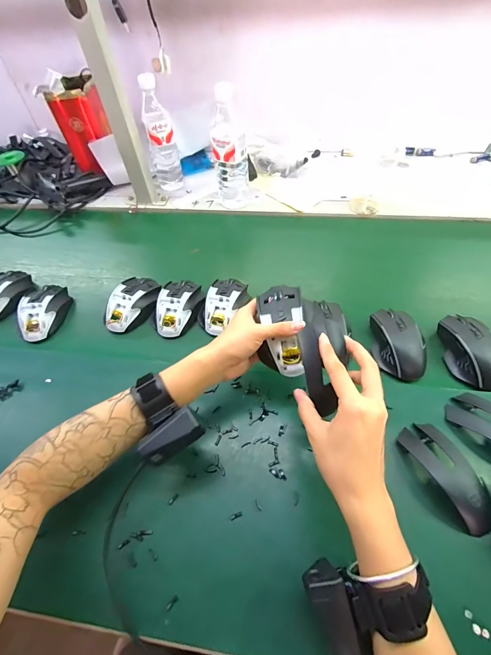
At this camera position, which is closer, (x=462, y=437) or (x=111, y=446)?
(x=111, y=446)

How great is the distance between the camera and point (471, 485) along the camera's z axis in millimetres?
341

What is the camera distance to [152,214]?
2.431 feet

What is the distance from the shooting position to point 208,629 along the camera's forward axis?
0.998 ft

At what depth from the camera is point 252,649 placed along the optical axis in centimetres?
29.7

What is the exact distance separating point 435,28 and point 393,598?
3.118 feet

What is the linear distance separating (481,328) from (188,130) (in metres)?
0.79

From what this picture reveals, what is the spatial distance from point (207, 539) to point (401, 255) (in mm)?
724

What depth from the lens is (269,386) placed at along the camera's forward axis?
17.57 inches

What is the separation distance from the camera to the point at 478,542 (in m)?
0.33

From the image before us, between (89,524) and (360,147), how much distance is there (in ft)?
3.19

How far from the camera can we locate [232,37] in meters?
0.70

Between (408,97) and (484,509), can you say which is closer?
(484,509)

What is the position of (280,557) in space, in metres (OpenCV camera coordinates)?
(0.036, 0.239, 0.334)

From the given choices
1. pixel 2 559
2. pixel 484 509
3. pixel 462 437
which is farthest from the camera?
pixel 462 437

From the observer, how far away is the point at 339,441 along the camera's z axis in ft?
0.94

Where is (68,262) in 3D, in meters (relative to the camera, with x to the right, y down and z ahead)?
(-0.384, -0.141, 0.696)

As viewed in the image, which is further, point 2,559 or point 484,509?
point 484,509

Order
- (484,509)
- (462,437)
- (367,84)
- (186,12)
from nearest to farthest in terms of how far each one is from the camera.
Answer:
(484,509), (462,437), (186,12), (367,84)

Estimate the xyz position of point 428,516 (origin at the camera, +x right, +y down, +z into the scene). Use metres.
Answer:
(0.202, 0.209, 0.353)

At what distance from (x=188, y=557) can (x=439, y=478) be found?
28.5 centimetres

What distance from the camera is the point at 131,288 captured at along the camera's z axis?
21.50 inches

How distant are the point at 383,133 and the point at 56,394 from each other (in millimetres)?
928
